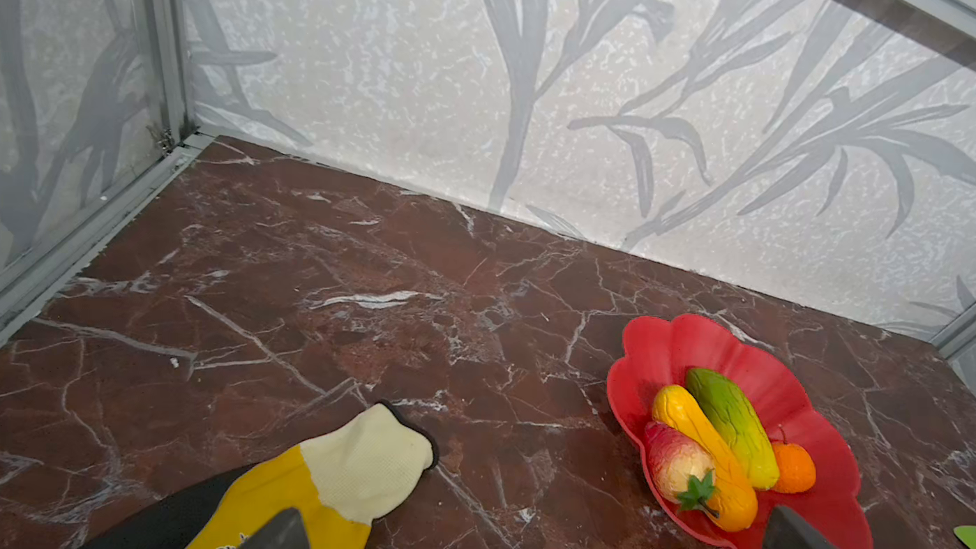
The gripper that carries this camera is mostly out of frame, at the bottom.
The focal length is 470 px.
From the end effector fingertips to the small orange at (795, 460) it is 42.8 cm.
Along the tool axis, the red scalloped fruit bowl at (665, 347) sits beyond the tool tip by 35.0 cm.
The left/right gap between the gripper fingers and the red scalloped fruit bowl at (665, 347) measures 14.4 cm right.
